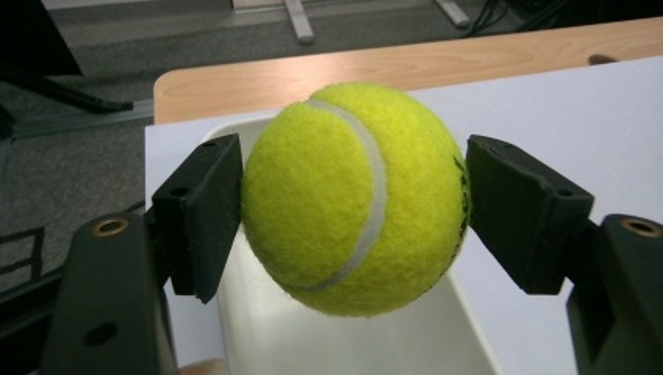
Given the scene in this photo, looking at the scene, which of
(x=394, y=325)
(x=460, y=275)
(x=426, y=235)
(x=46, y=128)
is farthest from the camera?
(x=46, y=128)

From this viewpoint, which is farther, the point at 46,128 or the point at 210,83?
the point at 46,128

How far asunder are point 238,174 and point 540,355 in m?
0.23

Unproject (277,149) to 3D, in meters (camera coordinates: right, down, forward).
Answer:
(-0.014, -0.010, 0.091)

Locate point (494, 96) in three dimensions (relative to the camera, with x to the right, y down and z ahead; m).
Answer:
(0.174, -0.096, 0.355)

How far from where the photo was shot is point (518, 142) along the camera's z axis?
0.32 m

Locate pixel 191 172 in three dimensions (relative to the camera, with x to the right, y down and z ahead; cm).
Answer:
(-3.4, -0.4, 8.4)

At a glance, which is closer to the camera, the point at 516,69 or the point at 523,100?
the point at 523,100

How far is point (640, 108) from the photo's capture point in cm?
36.5

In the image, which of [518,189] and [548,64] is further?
[548,64]

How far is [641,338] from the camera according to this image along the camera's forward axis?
0.170 ft

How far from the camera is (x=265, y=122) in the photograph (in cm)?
18.8

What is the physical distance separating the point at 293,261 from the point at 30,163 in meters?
1.34

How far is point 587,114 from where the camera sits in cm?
35.1

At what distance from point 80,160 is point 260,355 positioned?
1.17 m

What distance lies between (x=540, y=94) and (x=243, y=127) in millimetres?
335

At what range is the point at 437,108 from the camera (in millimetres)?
336

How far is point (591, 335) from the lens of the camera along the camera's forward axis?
6.7cm

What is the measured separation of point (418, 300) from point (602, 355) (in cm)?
11.9

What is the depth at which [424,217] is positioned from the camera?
0.267 feet

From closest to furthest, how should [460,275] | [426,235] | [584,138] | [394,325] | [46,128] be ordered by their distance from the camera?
[426,235]
[394,325]
[460,275]
[584,138]
[46,128]

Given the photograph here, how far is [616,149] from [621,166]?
22 millimetres

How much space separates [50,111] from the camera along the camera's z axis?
3.837 feet
